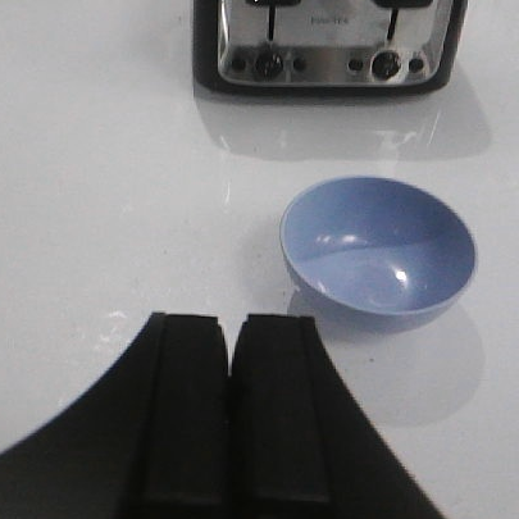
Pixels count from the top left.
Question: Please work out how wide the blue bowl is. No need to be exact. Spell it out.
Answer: thirteen centimetres

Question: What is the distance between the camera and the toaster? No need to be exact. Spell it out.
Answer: fifty-nine centimetres

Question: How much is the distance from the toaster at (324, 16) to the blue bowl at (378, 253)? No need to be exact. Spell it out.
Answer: twenty-four centimetres

